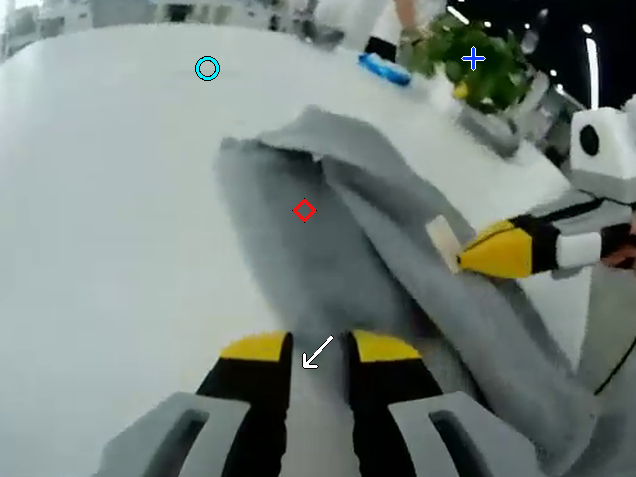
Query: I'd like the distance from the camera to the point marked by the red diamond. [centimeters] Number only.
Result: 17
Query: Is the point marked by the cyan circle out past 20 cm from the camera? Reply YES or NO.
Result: YES
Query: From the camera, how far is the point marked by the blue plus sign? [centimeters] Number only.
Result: 47
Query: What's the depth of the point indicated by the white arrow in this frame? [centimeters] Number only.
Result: 12
